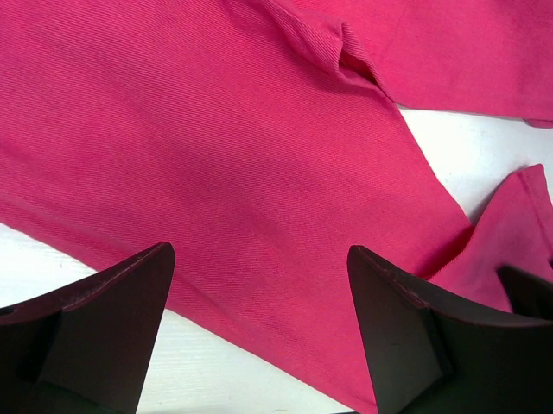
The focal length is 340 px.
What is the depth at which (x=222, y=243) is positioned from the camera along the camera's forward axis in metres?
0.270

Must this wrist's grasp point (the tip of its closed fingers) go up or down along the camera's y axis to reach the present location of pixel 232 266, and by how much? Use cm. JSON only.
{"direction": "down", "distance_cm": 2.8}

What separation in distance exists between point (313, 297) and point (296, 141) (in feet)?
0.464

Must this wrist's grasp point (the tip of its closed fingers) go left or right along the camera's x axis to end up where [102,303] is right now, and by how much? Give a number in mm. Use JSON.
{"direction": "left", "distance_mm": 40}

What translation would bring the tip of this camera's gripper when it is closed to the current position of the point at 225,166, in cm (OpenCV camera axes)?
(-3.1, -5.3, 10.8)

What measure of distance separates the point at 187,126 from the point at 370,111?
152 mm

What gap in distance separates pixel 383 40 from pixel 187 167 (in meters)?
0.190

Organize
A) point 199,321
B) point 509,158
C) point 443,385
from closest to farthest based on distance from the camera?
point 443,385 → point 199,321 → point 509,158

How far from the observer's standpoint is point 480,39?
306 mm

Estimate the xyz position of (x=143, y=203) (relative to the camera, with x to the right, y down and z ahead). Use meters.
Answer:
(-0.094, -0.006, 0.245)

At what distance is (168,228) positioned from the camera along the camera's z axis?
0.254 meters

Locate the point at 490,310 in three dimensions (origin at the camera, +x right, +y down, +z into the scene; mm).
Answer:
(51, 23, 78)

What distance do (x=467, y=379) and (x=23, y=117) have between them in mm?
260

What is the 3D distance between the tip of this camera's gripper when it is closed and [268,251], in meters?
0.136

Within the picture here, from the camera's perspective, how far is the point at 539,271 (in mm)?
402

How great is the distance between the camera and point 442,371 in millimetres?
68

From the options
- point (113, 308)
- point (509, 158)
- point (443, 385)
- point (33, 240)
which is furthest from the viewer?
point (509, 158)

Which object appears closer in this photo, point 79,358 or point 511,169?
point 79,358

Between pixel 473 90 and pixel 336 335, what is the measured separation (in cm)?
26.8

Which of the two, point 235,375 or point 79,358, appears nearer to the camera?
point 79,358

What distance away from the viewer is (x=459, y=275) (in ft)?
1.166

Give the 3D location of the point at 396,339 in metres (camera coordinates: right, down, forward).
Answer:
(0.034, 0.035, 0.094)

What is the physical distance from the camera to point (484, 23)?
0.993 ft

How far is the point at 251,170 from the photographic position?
26.5 cm

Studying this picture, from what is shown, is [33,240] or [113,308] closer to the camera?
[113,308]

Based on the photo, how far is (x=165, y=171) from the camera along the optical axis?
0.803 ft

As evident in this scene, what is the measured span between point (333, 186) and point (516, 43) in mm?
222
